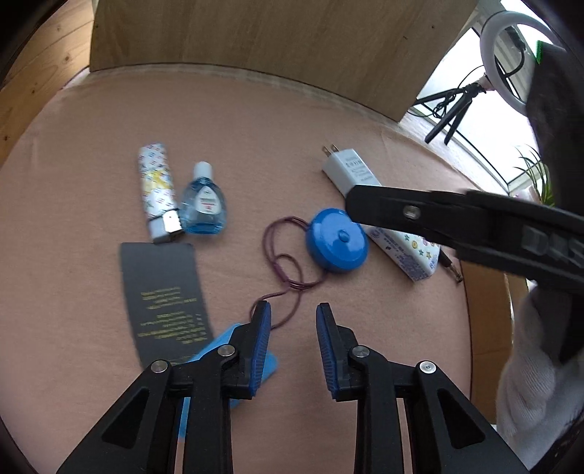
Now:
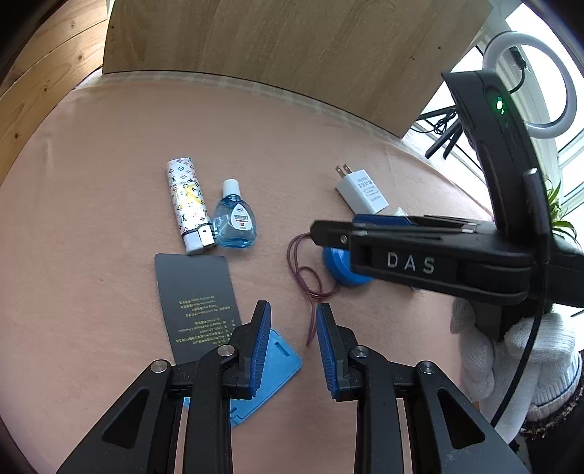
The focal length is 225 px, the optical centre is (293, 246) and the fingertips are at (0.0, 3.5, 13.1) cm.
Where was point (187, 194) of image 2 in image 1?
[155, 180]
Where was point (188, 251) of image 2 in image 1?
[153, 239]
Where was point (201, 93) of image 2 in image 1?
[183, 82]
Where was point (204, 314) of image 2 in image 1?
[167, 306]
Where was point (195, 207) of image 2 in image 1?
[161, 193]
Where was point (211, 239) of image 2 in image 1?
[178, 225]
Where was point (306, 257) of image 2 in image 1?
[285, 244]
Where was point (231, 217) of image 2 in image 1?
[197, 201]
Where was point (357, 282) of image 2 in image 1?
[345, 271]
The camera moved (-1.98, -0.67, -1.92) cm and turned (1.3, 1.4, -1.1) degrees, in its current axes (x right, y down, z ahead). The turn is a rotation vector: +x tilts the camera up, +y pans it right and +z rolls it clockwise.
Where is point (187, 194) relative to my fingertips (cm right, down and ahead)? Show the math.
Match in image 1: (155, 180)
Lens distortion: too large to triangulate
Depth ≈ 14.4 cm
Right of the camera ≈ -7.5 cm
Down from the camera ≈ -3.7 cm
From the fingertips = (right, down, depth) - fingertips = (-7.5, -3.7, 14.4) - (0.0, 3.5, 13.1) = (-7.5, -7.2, 1.3) cm
Between the fingers? no
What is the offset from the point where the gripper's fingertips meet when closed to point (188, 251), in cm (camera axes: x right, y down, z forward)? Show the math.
Match in image 1: (153, 239)
Lens distortion: too large to triangulate
Depth ≈ 13.6 cm
Right of the camera ≈ -6.8 cm
Down from the camera ≈ 0.3 cm
From the fingertips = (right, down, depth) - fingertips = (-6.8, 0.3, 13.6) - (0.0, 3.5, 13.1) = (-6.8, -3.2, 0.5) cm
Between the fingers? no
